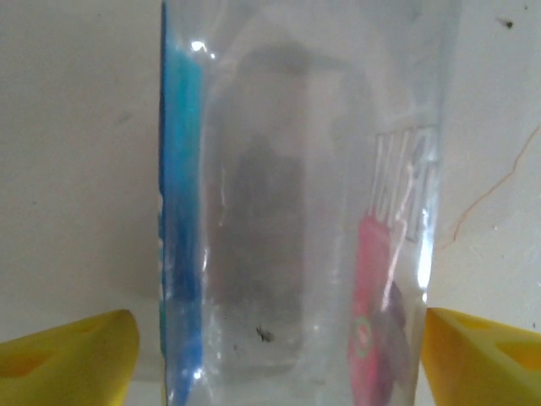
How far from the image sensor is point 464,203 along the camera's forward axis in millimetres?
110

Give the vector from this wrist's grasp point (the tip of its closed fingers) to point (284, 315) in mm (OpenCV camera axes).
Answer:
(3, 1, 12)

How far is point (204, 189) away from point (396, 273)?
6.6 centimetres

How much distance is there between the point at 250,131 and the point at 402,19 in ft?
0.187

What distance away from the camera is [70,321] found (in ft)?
0.339

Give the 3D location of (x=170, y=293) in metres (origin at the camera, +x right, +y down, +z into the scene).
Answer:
(-0.028, 0.025, 0.091)

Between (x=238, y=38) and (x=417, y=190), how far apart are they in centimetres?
7.3

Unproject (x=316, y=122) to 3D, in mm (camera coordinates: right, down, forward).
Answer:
(14, -24, 101)

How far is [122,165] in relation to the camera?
0.099m

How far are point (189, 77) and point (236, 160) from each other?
27 millimetres

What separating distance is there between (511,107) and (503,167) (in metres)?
0.019

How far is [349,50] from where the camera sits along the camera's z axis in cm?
9.9

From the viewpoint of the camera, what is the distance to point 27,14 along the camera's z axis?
0.092 metres

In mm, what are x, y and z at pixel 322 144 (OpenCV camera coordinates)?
(16, -18, 102)

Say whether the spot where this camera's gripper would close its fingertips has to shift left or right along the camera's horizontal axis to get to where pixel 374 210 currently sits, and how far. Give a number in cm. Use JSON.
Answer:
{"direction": "right", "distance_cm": 3.1}

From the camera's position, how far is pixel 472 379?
67 mm

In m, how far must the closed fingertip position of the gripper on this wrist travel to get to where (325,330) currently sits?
0.022

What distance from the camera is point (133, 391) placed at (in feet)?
0.360

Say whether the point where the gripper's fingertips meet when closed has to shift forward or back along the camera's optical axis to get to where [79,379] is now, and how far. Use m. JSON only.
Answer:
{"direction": "back", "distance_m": 0.024}

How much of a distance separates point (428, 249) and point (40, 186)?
124 mm

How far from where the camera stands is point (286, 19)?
97 mm

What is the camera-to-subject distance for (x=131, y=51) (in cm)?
9.6
